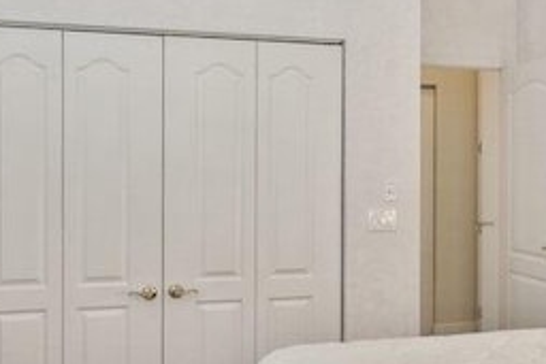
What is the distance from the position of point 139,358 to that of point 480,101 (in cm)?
318

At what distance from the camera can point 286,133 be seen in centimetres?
395

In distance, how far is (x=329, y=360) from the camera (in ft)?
8.51

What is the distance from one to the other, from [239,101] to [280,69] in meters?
0.27

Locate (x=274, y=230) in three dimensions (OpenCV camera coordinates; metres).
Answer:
(0.02, 0.25, 3.93)

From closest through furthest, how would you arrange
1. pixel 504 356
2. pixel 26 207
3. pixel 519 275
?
pixel 504 356
pixel 26 207
pixel 519 275

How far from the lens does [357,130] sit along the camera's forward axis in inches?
157

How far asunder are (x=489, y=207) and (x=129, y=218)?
2.52m

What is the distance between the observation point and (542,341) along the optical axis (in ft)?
9.08

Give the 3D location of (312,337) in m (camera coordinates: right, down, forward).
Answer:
(0.22, 0.81, 3.97)

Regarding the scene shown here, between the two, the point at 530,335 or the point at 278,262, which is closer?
the point at 530,335

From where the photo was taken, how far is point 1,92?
12.1 feet

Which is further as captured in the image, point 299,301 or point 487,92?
point 487,92

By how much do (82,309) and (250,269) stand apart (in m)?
0.82

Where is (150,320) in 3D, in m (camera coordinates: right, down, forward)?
(-0.58, 0.68, 3.82)

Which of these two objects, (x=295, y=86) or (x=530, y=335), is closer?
(x=530, y=335)

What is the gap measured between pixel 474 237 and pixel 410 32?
2.56 m

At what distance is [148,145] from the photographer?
381 centimetres

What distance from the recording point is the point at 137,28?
380 cm

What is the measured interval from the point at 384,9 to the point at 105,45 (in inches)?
56.8

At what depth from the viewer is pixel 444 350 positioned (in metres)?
2.71

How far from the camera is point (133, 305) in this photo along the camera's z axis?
3.81 metres

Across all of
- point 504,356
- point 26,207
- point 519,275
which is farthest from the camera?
point 519,275
